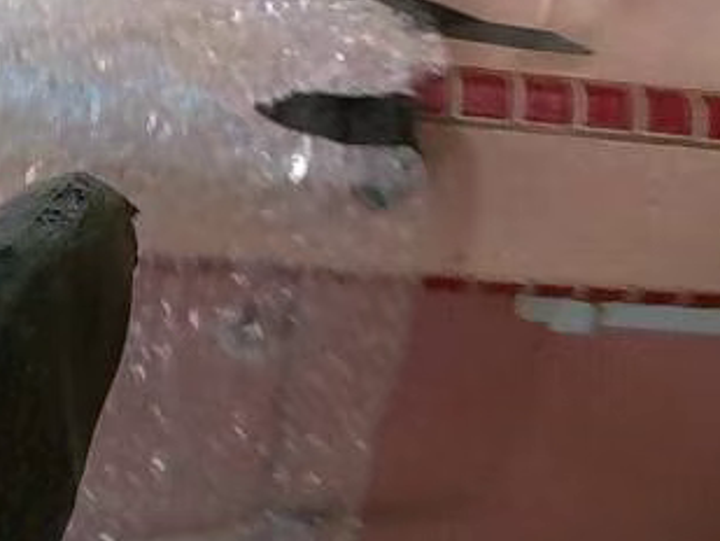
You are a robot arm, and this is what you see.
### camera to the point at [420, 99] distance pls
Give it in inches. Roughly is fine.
10

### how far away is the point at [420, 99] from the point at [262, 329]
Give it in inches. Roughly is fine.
4

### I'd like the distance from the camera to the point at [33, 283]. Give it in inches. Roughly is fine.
3

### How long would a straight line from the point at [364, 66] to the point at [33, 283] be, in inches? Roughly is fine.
7

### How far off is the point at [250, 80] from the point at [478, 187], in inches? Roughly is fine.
3

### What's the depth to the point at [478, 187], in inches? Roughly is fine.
11

